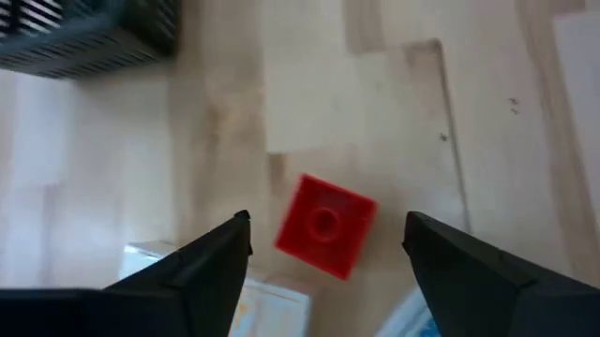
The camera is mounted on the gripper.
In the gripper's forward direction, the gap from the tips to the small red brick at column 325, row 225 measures 0.010 meters.
